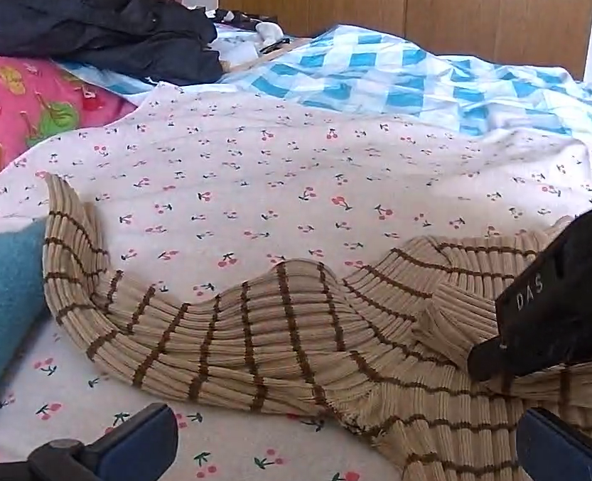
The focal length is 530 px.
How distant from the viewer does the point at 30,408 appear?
0.24 m

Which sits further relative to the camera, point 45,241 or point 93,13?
point 93,13

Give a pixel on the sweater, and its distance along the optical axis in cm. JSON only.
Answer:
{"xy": [273, 334], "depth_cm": 26.1}

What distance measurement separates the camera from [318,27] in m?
2.19

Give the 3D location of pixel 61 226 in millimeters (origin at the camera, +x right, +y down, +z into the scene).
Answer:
(-150, -11, 316)

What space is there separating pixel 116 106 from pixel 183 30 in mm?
241

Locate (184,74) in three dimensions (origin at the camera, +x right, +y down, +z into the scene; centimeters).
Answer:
(-17.3, -25.5, 77.3)

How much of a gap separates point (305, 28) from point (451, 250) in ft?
6.83

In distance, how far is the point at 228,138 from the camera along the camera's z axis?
56.1 cm

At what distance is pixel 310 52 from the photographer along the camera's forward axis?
1121mm

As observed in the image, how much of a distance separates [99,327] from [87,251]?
0.275 ft

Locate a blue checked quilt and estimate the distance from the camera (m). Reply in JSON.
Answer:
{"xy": [415, 79], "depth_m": 0.885}

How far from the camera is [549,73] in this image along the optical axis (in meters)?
1.07

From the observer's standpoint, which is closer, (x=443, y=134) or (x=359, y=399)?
(x=359, y=399)

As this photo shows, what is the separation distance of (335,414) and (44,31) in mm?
638

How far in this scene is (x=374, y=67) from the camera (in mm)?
1003

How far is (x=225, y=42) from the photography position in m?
1.14

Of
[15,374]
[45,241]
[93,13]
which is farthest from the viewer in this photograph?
[93,13]

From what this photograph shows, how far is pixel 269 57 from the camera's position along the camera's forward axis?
3.600 ft
